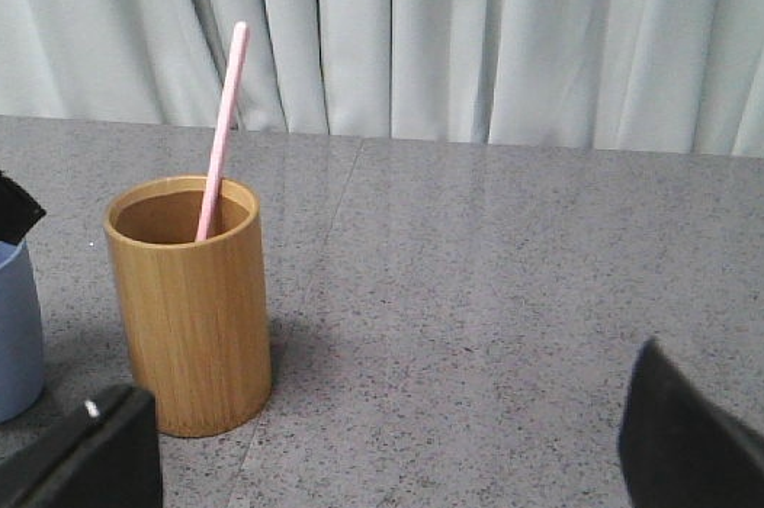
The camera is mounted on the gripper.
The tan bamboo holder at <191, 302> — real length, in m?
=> around 0.149 metres
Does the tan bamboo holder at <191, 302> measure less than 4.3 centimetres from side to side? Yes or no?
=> no
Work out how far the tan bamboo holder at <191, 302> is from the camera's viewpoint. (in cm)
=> around 36.8 centimetres
